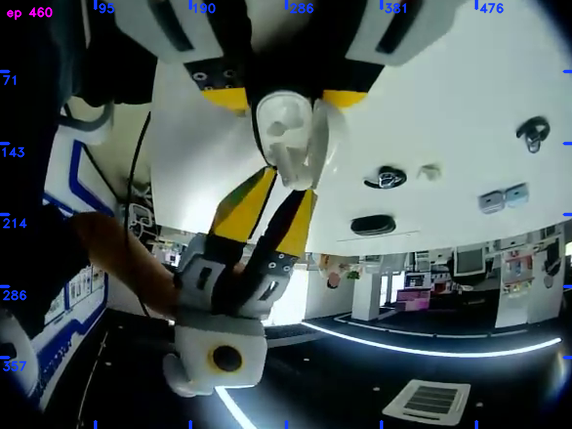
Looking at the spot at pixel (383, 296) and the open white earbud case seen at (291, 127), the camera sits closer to the open white earbud case seen at (291, 127).
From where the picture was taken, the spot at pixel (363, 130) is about 0.138 metres away.
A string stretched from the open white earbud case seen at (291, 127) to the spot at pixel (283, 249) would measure 0.076 metres.
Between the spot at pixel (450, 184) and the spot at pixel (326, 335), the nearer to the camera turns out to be the spot at pixel (450, 184).
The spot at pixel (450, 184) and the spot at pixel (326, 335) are 5.396 metres apart.
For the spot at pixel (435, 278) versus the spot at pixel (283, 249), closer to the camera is the spot at pixel (283, 249).
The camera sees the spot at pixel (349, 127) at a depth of 0.137 metres.
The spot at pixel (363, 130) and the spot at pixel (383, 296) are 6.943 metres apart.
